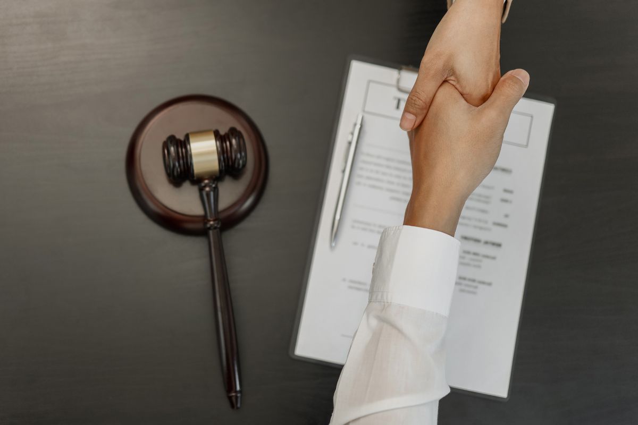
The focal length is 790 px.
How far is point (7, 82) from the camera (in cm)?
77.6
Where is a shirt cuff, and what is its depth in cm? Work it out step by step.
Pixel: (415, 268)
Endpoints: (374, 261), (455, 275)
Size in pixels = sqrt((455 - 374)^2 + (275 - 261)^2) = 82 px
True size ≈ 7.2 cm
Depth = focal length * true size / size in pixels = 790 * 7.2 / 82 = 69.4 cm
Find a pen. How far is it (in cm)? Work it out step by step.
Pixel: (345, 178)
Endpoints: (331, 246), (360, 113)
Size in pixels = sqrt((360 - 331)^2 + (246 - 113)^2) = 136 px
True size ≈ 13.5 cm
Depth = focal length * true size / size in pixels = 790 * 13.5 / 136 = 78.4 cm
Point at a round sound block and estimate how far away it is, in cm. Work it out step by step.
Pixel: (187, 194)
Endpoints: (126, 163), (267, 165)
Size in pixels = sqrt((267 - 126)^2 + (165 - 163)^2) = 141 px
True size ≈ 13.6 cm
Depth = focal length * true size / size in pixels = 790 * 13.6 / 141 = 76.2 cm
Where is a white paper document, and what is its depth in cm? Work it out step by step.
Pixel: (385, 208)
Endpoints: (392, 68), (456, 387)
Size in pixels = sqrt((456 - 392)^2 + (387 - 68)^2) = 325 px
True size ≈ 32.7 cm
Depth = focal length * true size / size in pixels = 790 * 32.7 / 325 = 79.5 cm
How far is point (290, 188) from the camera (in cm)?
78.7
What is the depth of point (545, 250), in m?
0.805
